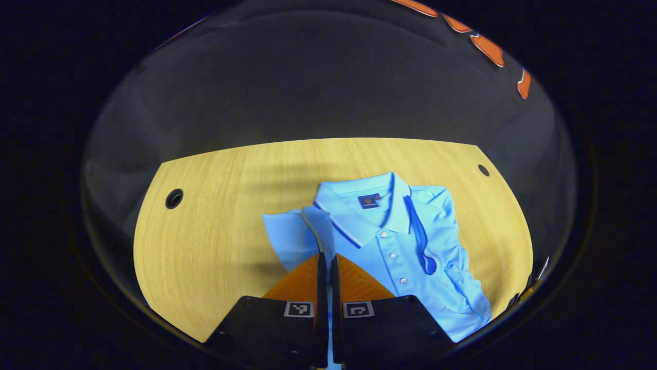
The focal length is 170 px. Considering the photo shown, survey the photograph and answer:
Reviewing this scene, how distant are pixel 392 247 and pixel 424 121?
1.099 ft

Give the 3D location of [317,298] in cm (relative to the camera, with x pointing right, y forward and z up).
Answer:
(-0.5, 7.0, -6.7)

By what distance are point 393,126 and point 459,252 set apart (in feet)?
1.066

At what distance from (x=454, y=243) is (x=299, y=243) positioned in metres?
0.247

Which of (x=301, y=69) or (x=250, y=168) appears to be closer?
(x=301, y=69)

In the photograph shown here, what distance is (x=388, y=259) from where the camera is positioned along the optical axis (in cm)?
19.5

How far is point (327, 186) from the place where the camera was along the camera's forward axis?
0.266 meters

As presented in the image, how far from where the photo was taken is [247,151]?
0.317 m

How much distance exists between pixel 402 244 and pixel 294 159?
0.255 m

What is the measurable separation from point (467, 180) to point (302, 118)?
1.372 feet

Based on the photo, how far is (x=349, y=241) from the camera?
21.2 cm

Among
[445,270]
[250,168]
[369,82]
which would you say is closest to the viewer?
[445,270]

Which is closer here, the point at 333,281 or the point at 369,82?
the point at 333,281

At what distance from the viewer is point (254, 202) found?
0.809 ft

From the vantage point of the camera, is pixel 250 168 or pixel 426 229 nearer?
pixel 426 229

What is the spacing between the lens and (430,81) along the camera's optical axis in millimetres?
205

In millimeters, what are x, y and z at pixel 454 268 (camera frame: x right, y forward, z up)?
(198, 169, -140)

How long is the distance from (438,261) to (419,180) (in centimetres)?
18.2

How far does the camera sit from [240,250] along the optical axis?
0.194 m

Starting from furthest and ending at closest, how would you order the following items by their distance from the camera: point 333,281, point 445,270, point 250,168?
1. point 250,168
2. point 445,270
3. point 333,281

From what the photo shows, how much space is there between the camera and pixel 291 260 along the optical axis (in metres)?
0.191

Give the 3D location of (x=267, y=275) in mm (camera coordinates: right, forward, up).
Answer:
(-79, 177, -128)

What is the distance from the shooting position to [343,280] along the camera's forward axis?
0.093 m
